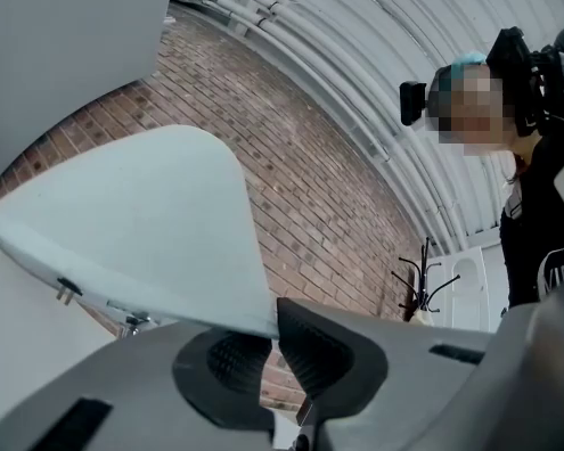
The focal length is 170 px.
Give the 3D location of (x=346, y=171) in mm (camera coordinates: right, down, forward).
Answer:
(457, -374, 1134)

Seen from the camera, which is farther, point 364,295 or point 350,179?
point 350,179

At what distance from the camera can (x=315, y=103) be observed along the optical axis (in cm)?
123.3

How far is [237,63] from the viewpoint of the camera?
875mm

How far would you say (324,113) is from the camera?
1.252 meters

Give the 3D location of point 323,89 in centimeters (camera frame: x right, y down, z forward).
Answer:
(37.0, -116.3, 121.7)

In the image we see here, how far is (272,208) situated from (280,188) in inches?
4.59

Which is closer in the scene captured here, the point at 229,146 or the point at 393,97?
the point at 229,146

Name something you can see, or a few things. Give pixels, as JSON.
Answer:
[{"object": "shade", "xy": [131, 221]}]

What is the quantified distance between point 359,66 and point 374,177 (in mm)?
897

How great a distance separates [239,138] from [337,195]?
2.050 ft

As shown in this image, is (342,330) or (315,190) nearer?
(342,330)

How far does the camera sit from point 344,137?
4.301ft

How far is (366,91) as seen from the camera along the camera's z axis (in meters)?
1.267

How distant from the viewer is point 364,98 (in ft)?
4.352

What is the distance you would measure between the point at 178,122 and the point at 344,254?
3.236 feet

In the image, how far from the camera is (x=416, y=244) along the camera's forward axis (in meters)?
1.598

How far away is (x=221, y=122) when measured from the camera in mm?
672
